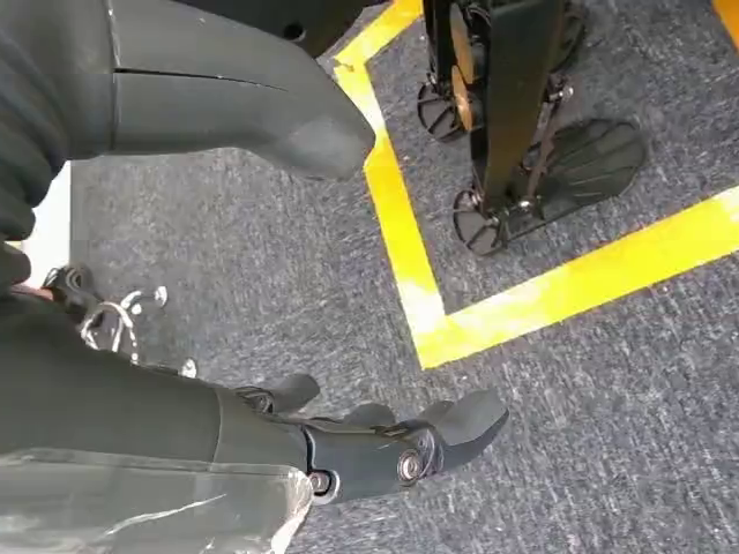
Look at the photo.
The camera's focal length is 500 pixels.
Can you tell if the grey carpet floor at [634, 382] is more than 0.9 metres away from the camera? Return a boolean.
false

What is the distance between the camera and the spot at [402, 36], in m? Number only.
0.769

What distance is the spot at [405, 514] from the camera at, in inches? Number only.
25.4

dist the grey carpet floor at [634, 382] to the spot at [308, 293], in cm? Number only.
48.7

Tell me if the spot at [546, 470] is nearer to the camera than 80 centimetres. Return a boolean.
true

